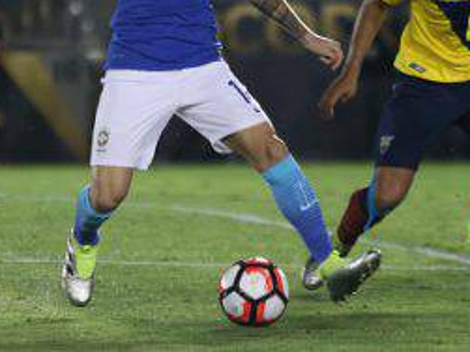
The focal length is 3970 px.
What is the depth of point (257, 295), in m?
16.906
